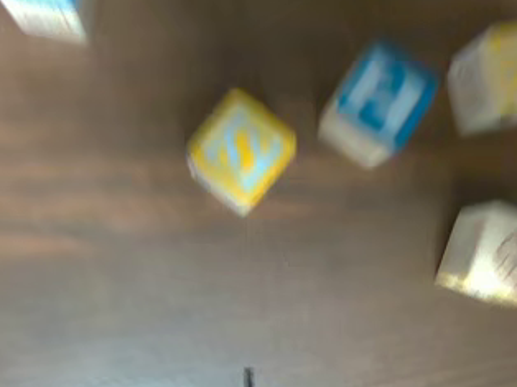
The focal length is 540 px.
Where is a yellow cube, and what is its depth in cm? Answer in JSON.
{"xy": [241, 152], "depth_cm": 19.5}
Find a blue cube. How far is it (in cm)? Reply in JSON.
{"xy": [384, 101], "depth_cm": 20.0}
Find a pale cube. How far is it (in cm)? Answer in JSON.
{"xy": [501, 252], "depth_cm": 20.1}
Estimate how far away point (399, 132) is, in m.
0.200
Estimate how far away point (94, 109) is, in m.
0.222
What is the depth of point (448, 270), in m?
0.220
